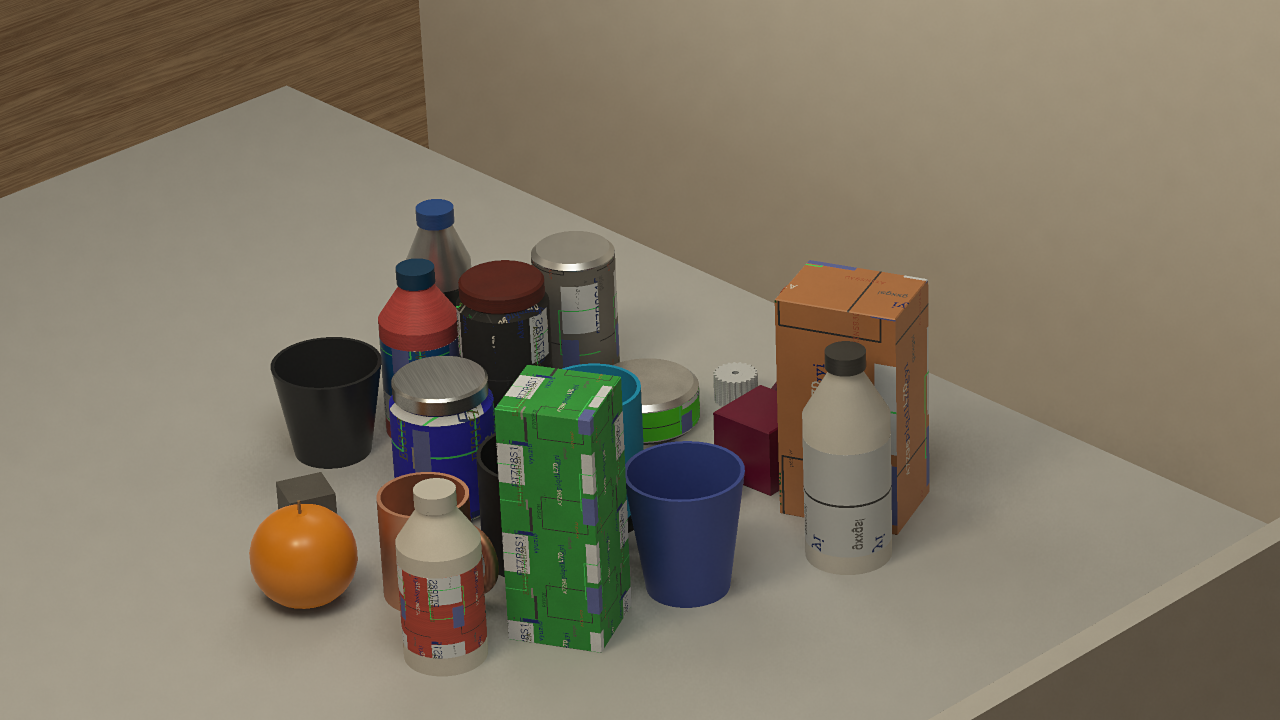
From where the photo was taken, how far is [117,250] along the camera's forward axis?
11.681 ft

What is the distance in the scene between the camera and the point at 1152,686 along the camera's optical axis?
2806 mm

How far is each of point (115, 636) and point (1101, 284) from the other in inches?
34.79

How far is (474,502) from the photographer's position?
3.120 meters

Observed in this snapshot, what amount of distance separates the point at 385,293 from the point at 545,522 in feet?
1.938

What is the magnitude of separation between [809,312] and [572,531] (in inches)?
10.11

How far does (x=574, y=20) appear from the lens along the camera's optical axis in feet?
12.398

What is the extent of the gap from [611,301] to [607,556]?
0.368 meters

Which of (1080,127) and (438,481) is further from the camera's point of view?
(1080,127)

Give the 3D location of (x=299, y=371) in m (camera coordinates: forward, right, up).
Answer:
(3.236, -0.265, -0.009)

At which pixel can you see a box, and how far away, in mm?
(563, 507), 2912 mm

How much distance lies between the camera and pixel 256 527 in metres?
3.137

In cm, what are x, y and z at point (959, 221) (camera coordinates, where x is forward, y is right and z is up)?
(348.5, 26.8, 11.6)

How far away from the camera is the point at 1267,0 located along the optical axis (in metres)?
3.137

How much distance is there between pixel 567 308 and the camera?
10.658ft

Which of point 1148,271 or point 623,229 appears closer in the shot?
point 1148,271

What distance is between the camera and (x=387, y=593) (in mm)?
3028

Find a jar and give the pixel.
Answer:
(441,419)

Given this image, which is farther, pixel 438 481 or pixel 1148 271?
pixel 1148 271
